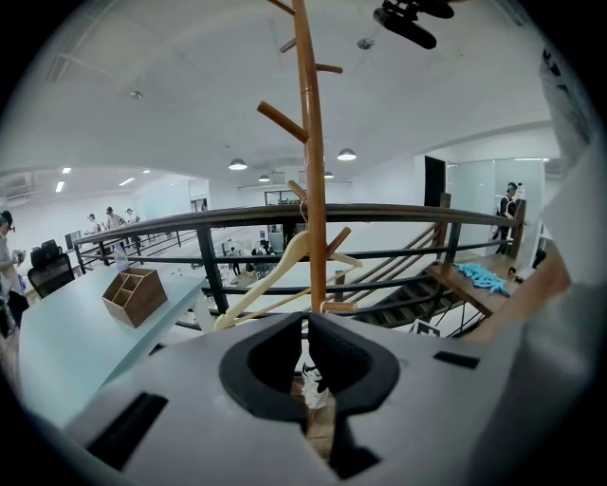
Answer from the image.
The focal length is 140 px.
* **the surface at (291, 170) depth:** 5.22 meters
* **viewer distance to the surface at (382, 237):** 2.17 meters
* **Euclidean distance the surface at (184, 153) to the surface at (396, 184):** 5.82 meters
